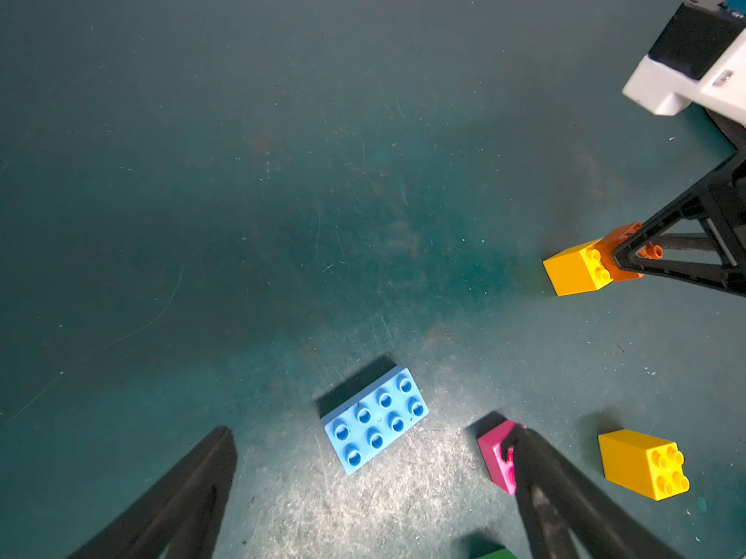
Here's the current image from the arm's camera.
Camera frame vertical offset sign from the tool axis for the pink brick at 499,466: Down
Own-frame vertical TCP shift toward the yellow brick at 642,459: Down
the pink brick at 499,466 lateral offset from jaws: Right: 8.6 centimetres
claw tip to the long blue plastic brick at 384,410 distance: 10.4 centimetres
